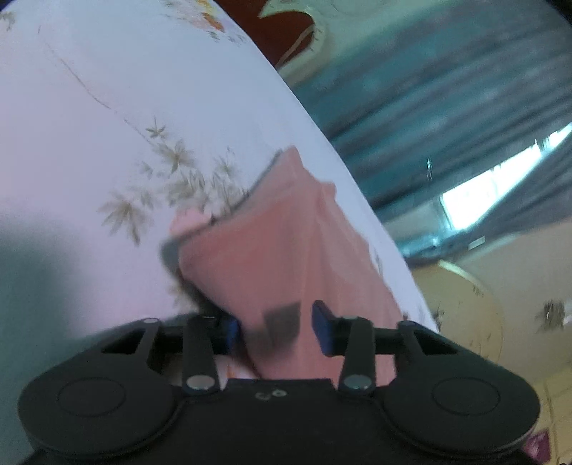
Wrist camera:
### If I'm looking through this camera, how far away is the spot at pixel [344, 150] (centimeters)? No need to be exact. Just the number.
127

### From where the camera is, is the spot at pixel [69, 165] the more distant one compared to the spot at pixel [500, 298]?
no

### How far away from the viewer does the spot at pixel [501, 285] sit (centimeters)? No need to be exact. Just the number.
131

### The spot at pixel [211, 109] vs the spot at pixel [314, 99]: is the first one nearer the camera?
yes

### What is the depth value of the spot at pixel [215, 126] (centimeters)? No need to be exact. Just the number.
21

